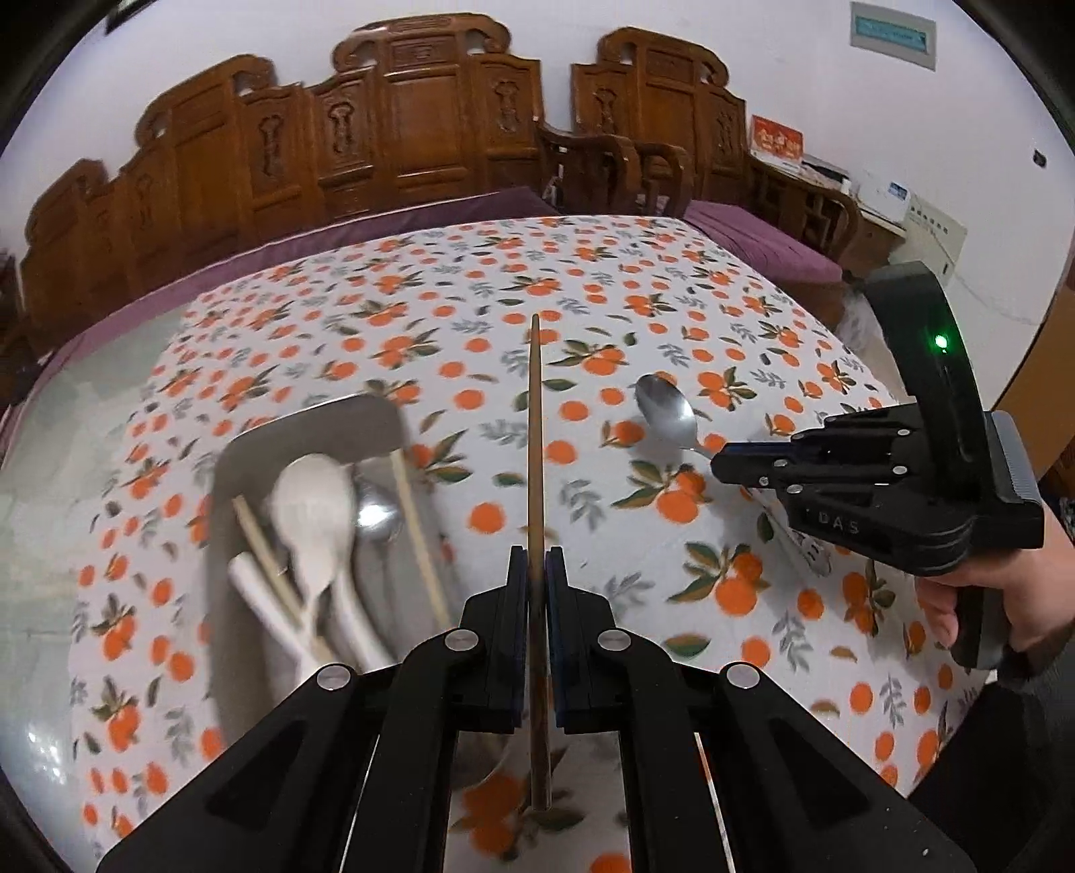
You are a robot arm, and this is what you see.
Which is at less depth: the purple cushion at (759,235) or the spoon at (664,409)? spoon
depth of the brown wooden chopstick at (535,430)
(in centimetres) 16.2
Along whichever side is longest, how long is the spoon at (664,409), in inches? 2.0
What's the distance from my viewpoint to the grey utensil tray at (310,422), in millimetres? 220
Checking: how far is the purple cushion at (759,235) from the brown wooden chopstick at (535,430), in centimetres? 114.6
